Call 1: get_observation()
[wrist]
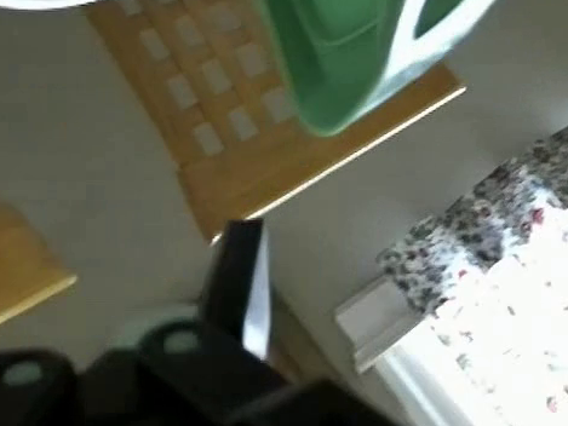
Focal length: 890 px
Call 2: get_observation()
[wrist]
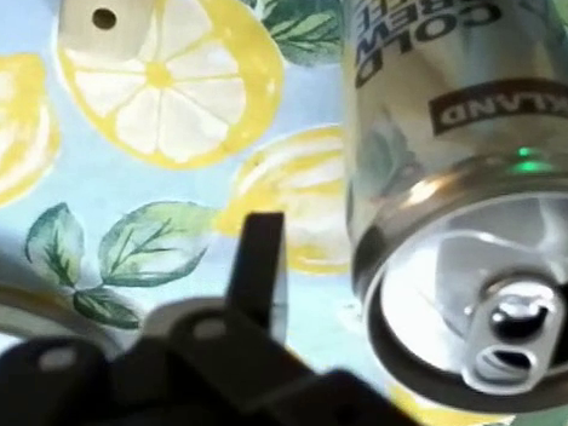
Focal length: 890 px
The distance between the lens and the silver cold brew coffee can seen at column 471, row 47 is 16 cm.
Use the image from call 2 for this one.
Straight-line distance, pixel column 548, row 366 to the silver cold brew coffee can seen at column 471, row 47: 6 cm.
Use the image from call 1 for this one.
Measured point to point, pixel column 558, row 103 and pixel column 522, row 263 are 42 cm apart.
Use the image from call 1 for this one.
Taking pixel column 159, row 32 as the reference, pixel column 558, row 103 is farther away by 78 cm.
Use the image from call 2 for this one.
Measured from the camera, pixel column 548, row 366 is 16 cm away.
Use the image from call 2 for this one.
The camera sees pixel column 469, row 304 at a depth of 15 cm.
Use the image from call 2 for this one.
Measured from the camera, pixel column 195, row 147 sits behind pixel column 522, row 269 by 17 cm.
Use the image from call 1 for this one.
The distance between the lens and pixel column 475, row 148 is 177 cm.
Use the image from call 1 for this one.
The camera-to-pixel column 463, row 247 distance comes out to 162 cm.
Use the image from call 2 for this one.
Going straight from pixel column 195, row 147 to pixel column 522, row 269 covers 19 cm.
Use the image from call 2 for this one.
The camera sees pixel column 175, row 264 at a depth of 36 cm.
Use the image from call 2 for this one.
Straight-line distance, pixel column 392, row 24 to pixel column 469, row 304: 7 cm.
